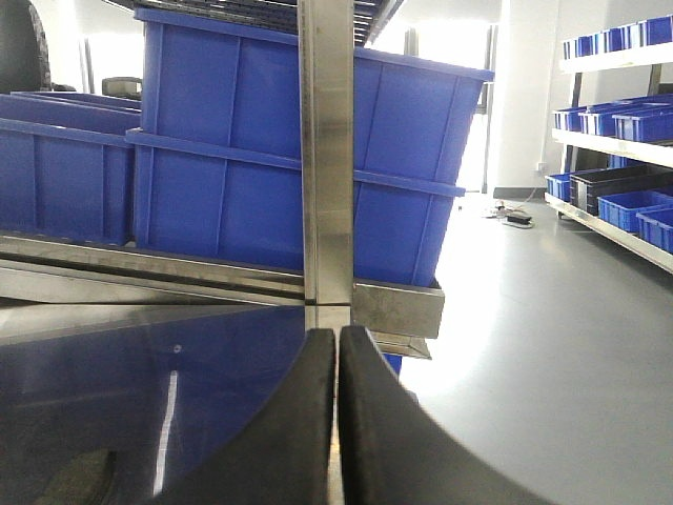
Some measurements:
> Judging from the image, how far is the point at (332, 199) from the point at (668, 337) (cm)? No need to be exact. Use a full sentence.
Going straight from the point at (332, 199) to the point at (668, 337) covers 231 cm.
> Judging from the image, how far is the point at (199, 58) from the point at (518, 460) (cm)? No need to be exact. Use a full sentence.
Going straight from the point at (199, 58) to the point at (518, 460) covers 147 cm.
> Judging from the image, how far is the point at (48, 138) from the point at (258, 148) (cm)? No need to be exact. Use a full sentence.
Going straight from the point at (48, 138) to the point at (258, 148) covers 30 cm.
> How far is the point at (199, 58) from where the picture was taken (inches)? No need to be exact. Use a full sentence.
The estimated depth of the point at (199, 58) from the camera is 27 in.
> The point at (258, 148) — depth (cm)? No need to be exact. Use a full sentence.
The depth of the point at (258, 148) is 71 cm.
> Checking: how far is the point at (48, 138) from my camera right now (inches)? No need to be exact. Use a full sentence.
The point at (48, 138) sits 29 in from the camera.
